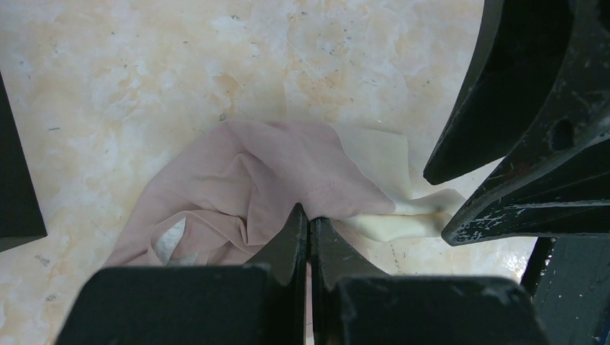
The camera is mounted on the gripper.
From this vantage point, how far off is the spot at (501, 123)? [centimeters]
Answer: Maybe 14.0 centimeters.
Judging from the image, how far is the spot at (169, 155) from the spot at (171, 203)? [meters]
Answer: About 0.042 meters, straight-line.
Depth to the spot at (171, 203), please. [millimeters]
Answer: Around 204 millimeters.
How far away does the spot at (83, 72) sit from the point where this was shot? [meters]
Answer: About 0.229 meters from the camera.
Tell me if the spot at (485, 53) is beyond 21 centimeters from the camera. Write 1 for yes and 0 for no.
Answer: 0
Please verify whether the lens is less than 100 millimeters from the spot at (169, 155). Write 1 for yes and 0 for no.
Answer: 0
